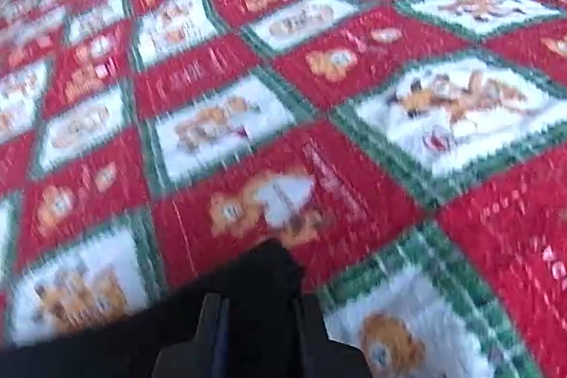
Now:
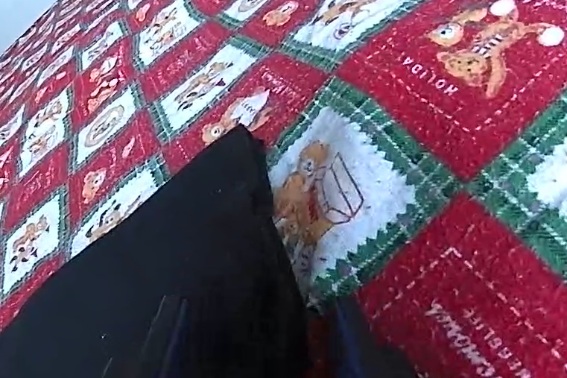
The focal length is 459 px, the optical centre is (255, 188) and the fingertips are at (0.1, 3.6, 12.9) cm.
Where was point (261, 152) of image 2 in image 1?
[303, 292]
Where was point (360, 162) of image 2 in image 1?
out of view
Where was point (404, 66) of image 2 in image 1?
[543, 261]
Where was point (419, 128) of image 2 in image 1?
[556, 370]
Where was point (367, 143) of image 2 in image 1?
[488, 375]
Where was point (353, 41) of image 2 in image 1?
[459, 170]
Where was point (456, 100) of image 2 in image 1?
out of view
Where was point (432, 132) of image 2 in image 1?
out of view
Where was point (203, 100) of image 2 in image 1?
[214, 148]
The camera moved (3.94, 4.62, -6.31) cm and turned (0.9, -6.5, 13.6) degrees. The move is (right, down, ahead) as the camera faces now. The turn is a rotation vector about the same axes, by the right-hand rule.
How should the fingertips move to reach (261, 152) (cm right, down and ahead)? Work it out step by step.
In image 1: (303, 292)
Lens distortion: small
Corrected for the turn = (303, 292) rotated by (-0.9, 6.5, -13.6) degrees = (381, 281)
Shift in y = 281 - 152 = 129 px
Pixels from centre = 281 - 188 = 93 px
Depth = (focal length × move down - pixels from centre × move ahead) / shift = (459 × 4.62 - 93 × (-6.31)) / 129 = (2120.58 - (-586.83)) / 129 = 2707.41 / 129 = 21.0 cm
Right of the camera = (x - centre x) × depth / focal length = (261 - 255) × 21.0 / 459 = 0.3 cm
Down from the camera = (y - centre y) × depth / focal length = (152 - 188) × 21.0 / 459 = -1.6 cm
Offset = (right, down, depth) - fingertips = (0.3, -1.6, 21.0) - (0.1, 3.6, 12.9) = (0.2, -5.2, 8.1) cm
Between the fingers? no
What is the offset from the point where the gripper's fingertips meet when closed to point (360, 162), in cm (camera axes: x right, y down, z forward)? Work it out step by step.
In image 1: out of view, so can't triangulate
Depth ≈ 14.7 cm
Right of the camera = (x - centre x) × depth / focal length = (360 - 255) × 14.7 / 459 = 3.4 cm
Down from the camera = (y - centre y) × depth / focal length = (162 - 188) × 14.7 / 459 = -0.8 cm
Offset = (right, down, depth) - fingertips = (3.4, -0.8, 14.7) - (0.1, 3.6, 12.9) = (3.3, -4.4, 1.8) cm
Between the fingers? no
